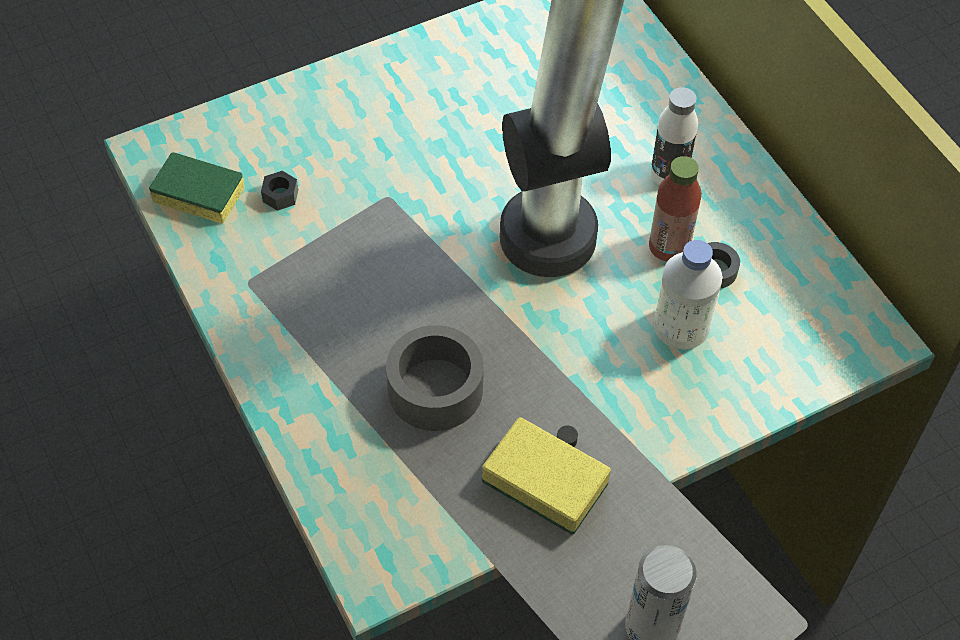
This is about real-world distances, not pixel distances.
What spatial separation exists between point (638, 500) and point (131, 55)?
1.663 m

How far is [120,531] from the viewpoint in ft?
7.469

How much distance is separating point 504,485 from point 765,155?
559 millimetres

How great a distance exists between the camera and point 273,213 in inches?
68.88

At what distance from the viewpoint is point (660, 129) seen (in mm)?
1712

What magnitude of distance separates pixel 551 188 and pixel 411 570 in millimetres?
429

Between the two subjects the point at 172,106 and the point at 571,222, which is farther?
the point at 172,106

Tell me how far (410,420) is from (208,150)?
1.489 ft

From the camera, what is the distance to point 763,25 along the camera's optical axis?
5.690ft

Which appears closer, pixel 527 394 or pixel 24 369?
pixel 527 394

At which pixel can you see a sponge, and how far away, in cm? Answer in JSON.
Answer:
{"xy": [545, 475], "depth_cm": 152.5}

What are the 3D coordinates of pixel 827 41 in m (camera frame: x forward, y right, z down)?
(1.627, 0.376, -0.301)

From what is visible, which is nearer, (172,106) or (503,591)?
(503,591)

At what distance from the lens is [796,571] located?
2.253 meters

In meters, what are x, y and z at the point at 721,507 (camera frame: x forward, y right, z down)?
(2.311, 0.371, 0.288)

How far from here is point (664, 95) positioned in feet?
6.101

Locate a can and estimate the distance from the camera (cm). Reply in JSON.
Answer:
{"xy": [660, 594], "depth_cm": 134.7}

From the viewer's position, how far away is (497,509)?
1539 millimetres

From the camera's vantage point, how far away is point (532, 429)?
155.5 cm
